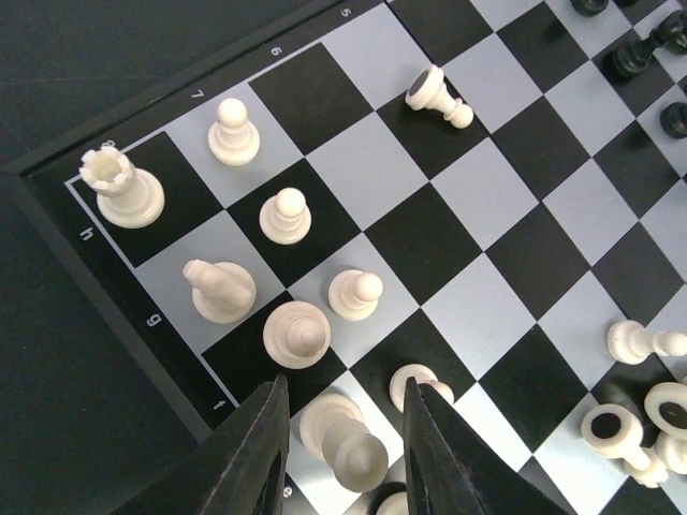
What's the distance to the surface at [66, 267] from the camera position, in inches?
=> The depth is 4.7in.
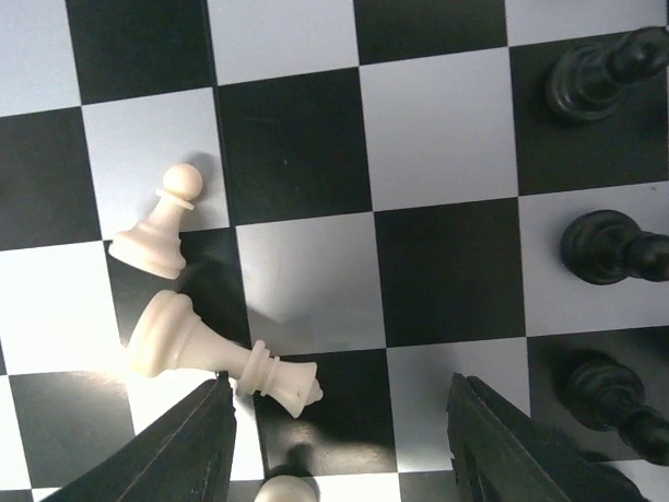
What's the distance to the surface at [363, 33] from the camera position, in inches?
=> The depth is 3.6in.
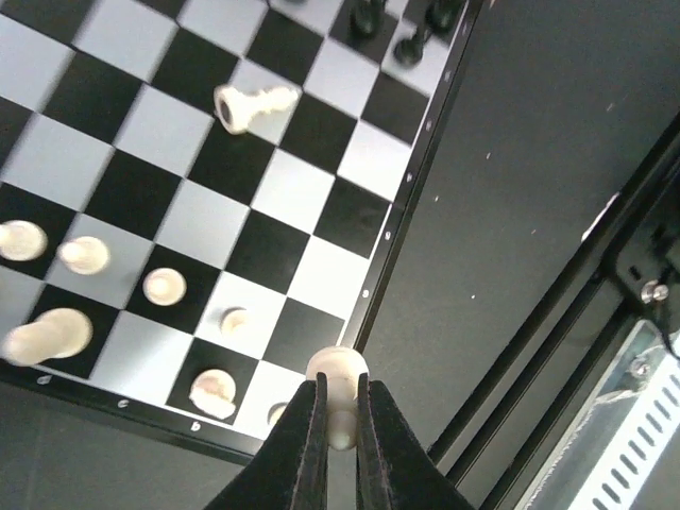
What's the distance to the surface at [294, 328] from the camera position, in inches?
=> The depth is 7.7in.
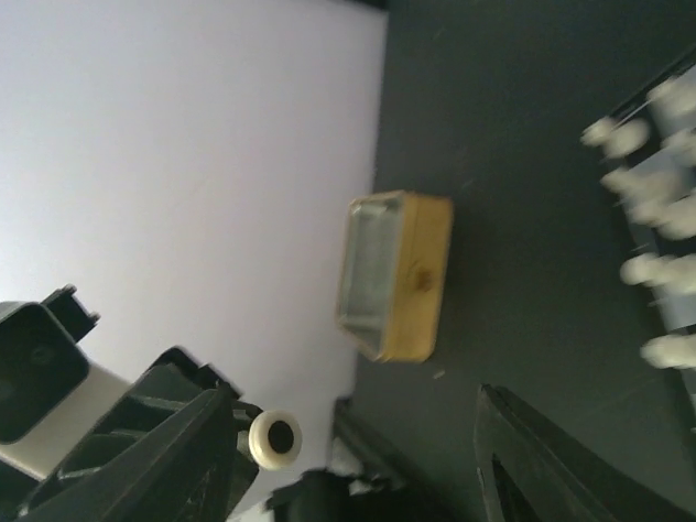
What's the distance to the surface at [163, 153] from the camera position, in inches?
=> The depth is 26.5in.
